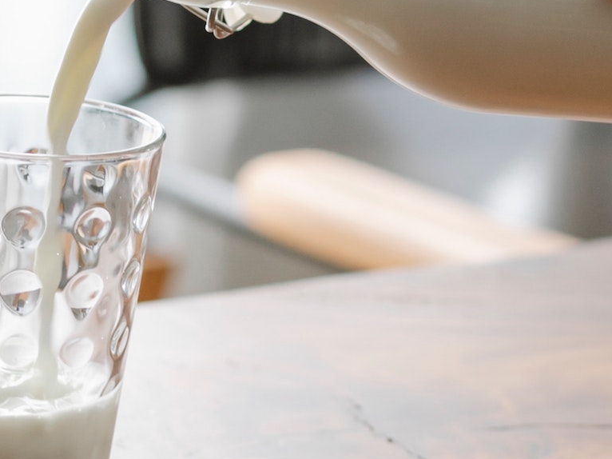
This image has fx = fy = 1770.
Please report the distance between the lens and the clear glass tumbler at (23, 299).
The depth is 21 in.
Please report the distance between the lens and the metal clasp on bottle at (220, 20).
The depth is 23 in.
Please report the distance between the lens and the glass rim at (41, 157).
The depth is 21 in.
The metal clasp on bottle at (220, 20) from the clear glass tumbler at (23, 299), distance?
I'd say 5 in.
